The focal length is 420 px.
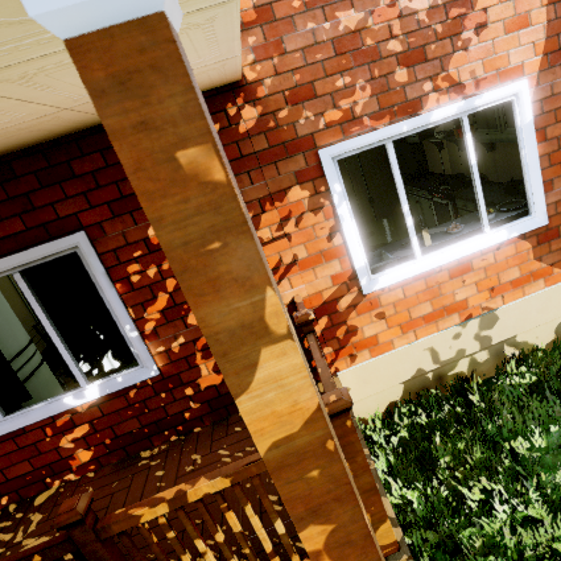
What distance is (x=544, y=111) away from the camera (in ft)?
11.7

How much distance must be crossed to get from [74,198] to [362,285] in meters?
2.51

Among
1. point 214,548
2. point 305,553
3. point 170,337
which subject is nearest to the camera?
point 305,553

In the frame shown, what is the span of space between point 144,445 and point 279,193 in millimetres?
2712

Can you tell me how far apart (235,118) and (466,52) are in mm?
2056

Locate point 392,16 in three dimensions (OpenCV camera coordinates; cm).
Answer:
(92, -215, 327)

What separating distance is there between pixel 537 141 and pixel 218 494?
12.8 feet

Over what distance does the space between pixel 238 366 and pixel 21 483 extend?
4401mm

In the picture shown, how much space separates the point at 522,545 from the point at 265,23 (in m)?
4.27

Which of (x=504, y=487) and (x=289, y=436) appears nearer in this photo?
(x=289, y=436)

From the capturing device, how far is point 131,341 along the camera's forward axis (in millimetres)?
3950

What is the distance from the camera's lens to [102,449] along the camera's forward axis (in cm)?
426

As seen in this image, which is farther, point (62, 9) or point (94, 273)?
point (94, 273)

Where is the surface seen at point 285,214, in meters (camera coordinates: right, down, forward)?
(0.07, -0.58, 3.70)

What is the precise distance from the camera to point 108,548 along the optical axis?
2.22m

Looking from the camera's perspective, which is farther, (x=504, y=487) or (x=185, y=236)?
(x=504, y=487)

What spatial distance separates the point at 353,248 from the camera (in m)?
3.82

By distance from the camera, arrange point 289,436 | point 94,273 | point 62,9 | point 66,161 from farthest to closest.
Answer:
point 94,273 > point 66,161 > point 289,436 > point 62,9

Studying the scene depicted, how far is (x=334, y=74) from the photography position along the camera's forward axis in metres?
3.38

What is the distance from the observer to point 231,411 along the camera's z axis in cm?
426

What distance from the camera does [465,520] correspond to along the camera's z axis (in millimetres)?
3093

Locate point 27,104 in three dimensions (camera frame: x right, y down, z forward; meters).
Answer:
(-1.14, -0.81, 2.09)

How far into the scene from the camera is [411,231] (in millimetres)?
3849
